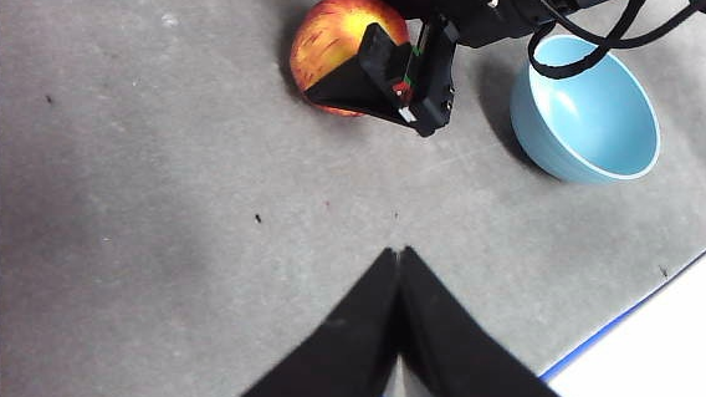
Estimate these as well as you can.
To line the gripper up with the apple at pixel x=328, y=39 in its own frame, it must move 0.4cm up.
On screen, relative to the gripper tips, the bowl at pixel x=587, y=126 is higher.
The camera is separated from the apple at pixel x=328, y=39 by 32.5cm.
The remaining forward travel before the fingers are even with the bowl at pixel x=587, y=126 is 33.6cm.
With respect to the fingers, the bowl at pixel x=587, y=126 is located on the right.
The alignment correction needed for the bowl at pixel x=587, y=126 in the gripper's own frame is 15.5cm right and 9.4cm down.
